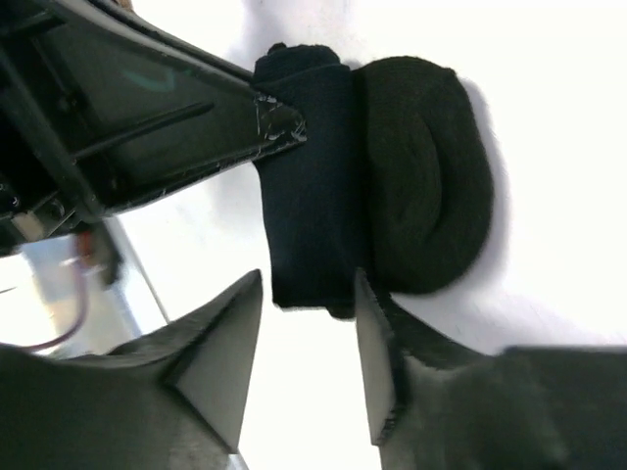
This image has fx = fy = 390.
* **nearer item, pixel (394, 277) vs pixel (231, 267):** Pixel (394, 277).
* **which nearer pixel (83, 76) vs pixel (356, 40):** Pixel (83, 76).
* **measured depth of pixel (566, 250):** 0.116m.
* **point-to-point distance pixel (83, 76)–pixel (394, 277):** 0.124m.
* **pixel (99, 85) depth (from camera):** 0.123m.
* **camera-to-pixel (359, 143) distance:** 0.141m.
* **Euclidean distance pixel (359, 143) to pixel (356, 40):** 0.043m.
* **pixel (231, 267) ↔ pixel (99, 85) distance:** 0.141m.
